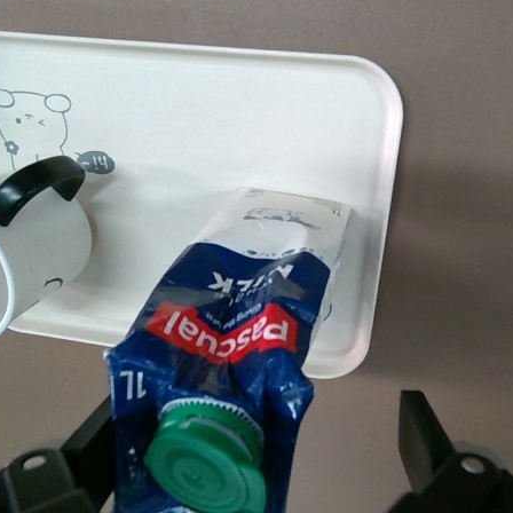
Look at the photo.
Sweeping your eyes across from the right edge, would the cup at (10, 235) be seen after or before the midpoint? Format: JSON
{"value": "after"}
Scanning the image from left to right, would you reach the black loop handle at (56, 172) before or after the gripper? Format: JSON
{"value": "before"}
